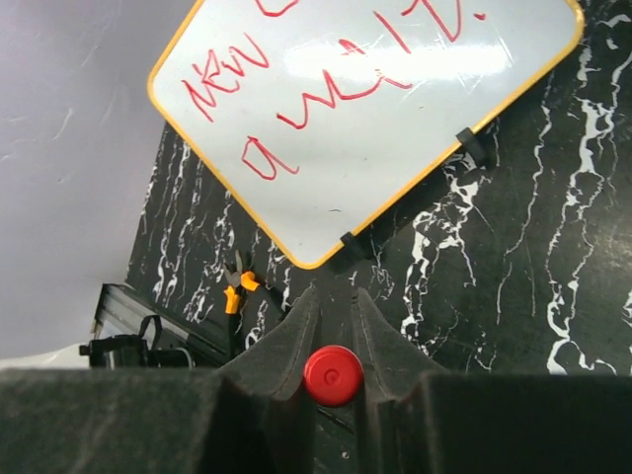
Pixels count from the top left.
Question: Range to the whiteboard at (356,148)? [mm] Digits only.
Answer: 414

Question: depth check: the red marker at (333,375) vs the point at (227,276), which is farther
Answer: point at (227,276)

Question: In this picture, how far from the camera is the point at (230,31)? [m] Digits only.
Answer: 0.427

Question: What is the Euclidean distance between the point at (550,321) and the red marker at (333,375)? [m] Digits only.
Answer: 0.303

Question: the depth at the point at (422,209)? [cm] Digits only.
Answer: 42.3

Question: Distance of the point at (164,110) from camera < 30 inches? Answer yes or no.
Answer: Yes.

